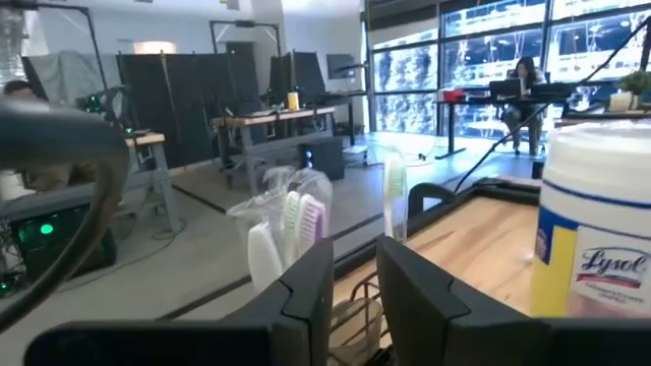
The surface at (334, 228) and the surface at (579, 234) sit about 2.6 metres from each other.
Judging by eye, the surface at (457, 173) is 3.7 metres from the camera.
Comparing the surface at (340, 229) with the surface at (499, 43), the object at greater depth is the surface at (499, 43).
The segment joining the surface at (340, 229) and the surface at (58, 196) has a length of 2.2 metres.
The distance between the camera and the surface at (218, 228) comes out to 3.1 metres.
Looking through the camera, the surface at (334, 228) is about 2.8 metres away.
